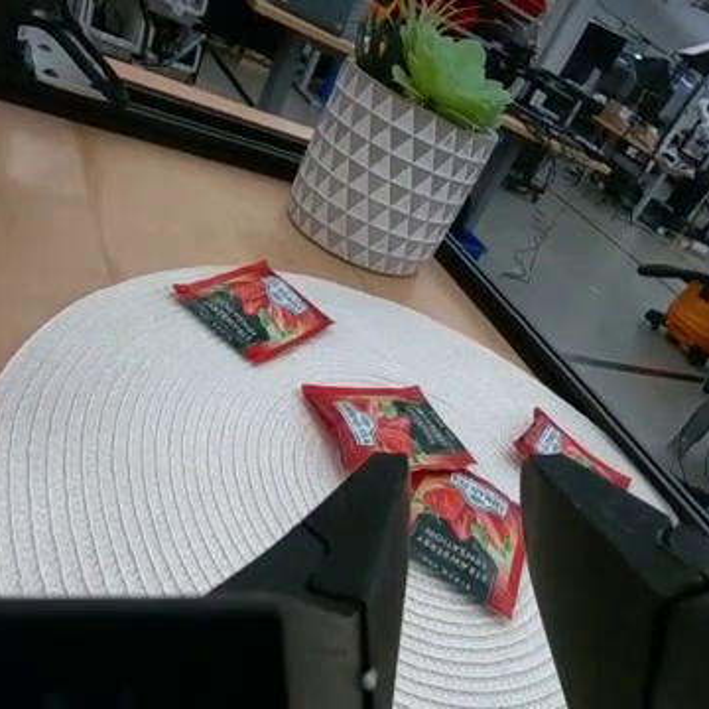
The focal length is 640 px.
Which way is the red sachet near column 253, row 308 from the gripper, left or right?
left
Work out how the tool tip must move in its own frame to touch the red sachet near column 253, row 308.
Left by 9.6 cm, then down by 4.4 cm, then forward by 25.0 cm
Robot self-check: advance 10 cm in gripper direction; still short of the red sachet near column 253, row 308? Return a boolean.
True
